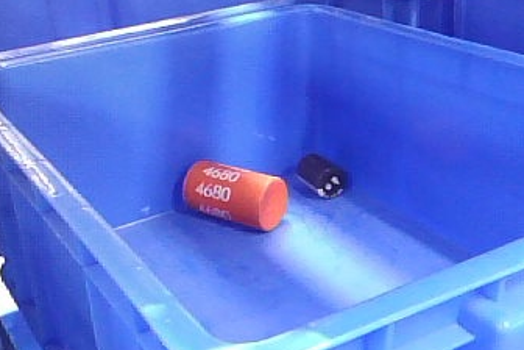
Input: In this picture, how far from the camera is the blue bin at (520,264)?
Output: 27.7 cm.
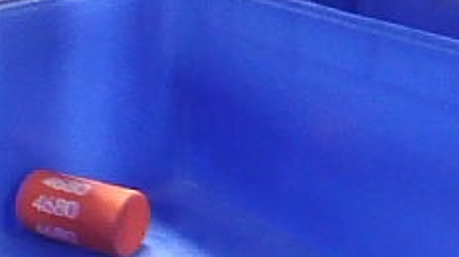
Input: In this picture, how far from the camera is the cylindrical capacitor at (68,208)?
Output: 63.9 cm.
